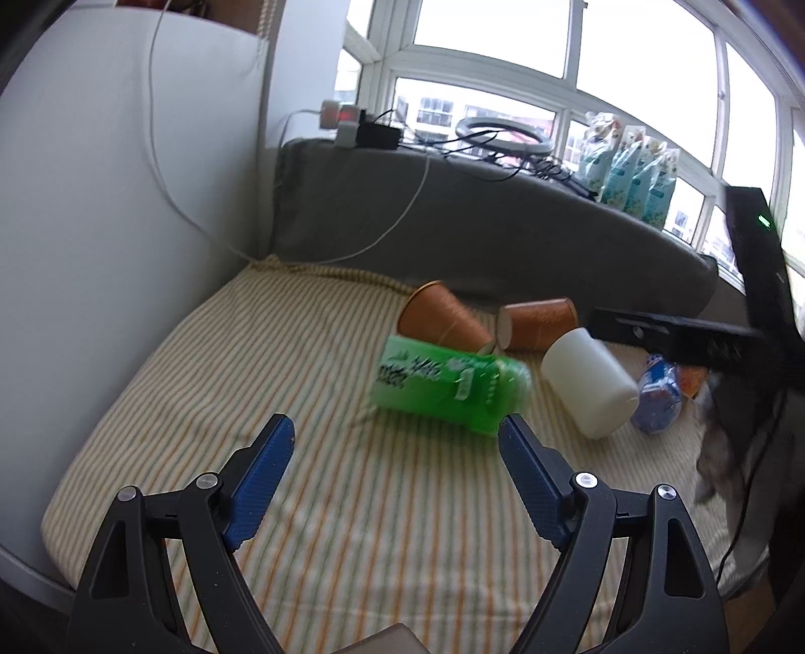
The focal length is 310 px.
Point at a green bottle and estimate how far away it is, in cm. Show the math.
Pixel: (468, 389)
Edge pixels: (379, 365), (521, 402)
Size in the image = √((521 - 379)² + (402 - 365)²) = 147 px
Real size ≈ 10.8 cm
Distance from the camera = focal length × real size / size in the image = 310 × 10.8 / 147 = 22.8 cm
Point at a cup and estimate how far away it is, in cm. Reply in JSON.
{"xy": [593, 387], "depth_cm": 23.4}
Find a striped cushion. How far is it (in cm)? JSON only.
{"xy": [395, 516], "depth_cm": 17.7}
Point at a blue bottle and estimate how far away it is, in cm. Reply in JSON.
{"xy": [660, 396], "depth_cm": 23.4}
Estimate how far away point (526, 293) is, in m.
0.455
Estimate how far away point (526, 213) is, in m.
0.394
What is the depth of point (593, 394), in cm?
23.2
